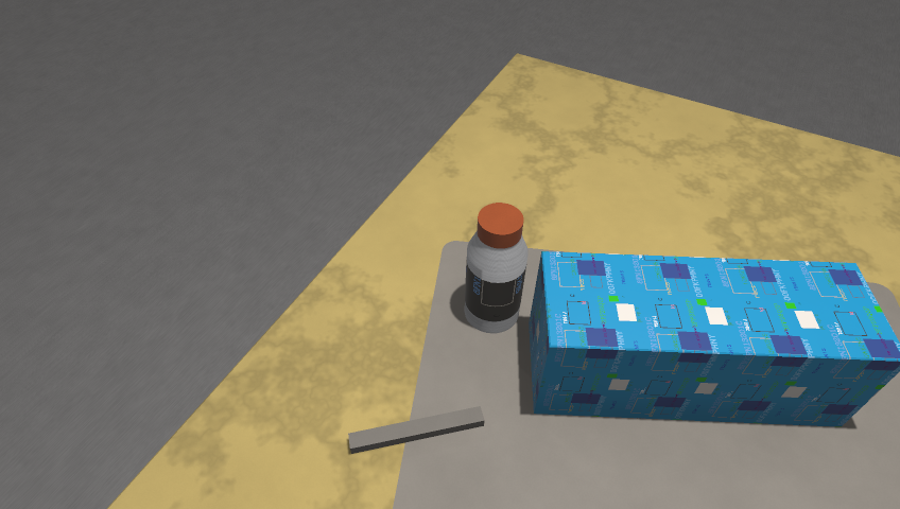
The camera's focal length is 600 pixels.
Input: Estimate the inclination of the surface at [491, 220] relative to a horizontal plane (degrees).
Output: Around 0 deg.
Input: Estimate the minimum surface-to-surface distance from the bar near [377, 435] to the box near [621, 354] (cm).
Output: Around 3 centimetres.
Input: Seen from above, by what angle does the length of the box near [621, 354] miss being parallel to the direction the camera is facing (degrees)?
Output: Around 88 deg.
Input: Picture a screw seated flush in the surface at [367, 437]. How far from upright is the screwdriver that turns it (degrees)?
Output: Around 0 deg.
